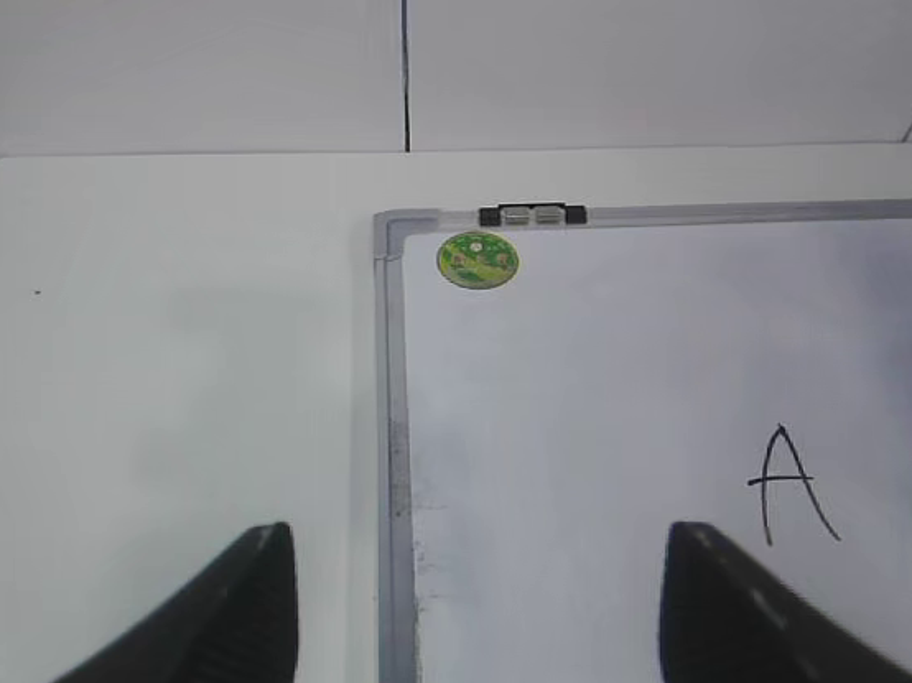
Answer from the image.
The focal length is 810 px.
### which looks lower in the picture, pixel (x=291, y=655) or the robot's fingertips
Pixel (x=291, y=655)

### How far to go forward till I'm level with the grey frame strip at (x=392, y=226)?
44.3cm

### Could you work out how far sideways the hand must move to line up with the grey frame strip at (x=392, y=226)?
Left by 5.4cm

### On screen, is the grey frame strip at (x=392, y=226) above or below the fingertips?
Above

